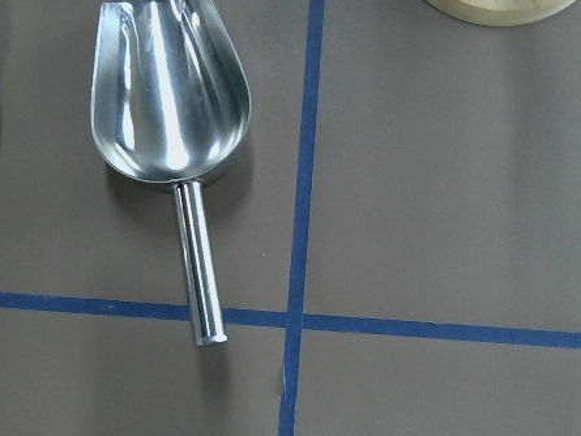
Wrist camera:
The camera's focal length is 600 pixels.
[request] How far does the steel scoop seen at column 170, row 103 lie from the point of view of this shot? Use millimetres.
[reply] It's roughly 384 mm from the lens.
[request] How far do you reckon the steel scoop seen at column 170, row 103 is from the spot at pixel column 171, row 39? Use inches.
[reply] Around 2 in, point to point.
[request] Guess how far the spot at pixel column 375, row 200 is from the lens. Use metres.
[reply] It's about 0.40 m away.
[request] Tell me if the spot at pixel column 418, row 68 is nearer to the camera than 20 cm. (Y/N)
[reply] N
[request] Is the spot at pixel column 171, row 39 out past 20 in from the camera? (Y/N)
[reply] N
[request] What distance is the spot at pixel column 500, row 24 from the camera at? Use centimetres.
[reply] Roughly 41 cm.
